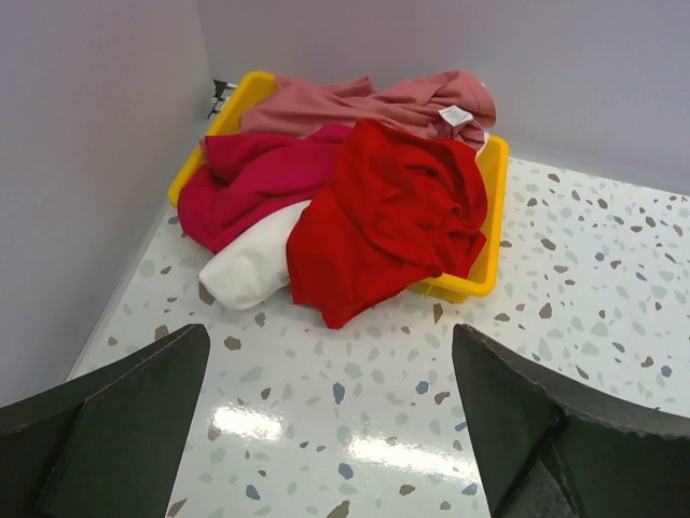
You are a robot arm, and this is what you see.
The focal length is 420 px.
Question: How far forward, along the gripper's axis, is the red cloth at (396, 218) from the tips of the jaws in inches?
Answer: Approx. 8.4 inches.

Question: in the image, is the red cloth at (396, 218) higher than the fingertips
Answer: Yes.

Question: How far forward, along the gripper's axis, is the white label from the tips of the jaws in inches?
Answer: Approx. 14.9 inches.

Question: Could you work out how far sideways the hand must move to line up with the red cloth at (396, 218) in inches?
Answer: 2.0 inches right.

